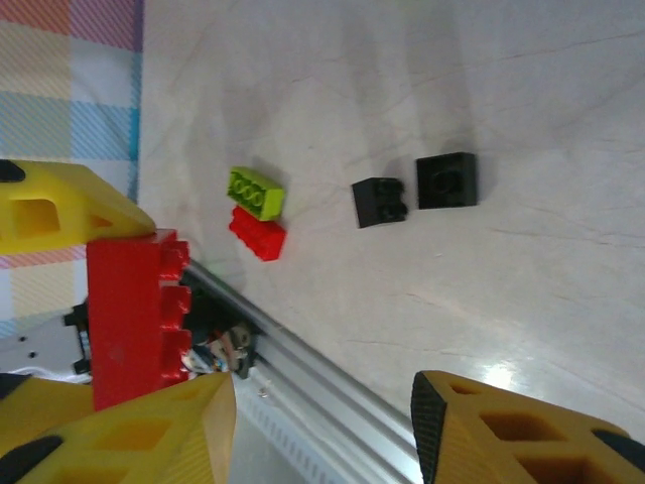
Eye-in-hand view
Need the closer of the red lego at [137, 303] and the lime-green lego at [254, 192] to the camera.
red lego
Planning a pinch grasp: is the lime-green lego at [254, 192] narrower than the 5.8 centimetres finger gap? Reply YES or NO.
YES.
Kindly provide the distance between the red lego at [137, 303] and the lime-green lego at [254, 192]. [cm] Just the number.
27.0
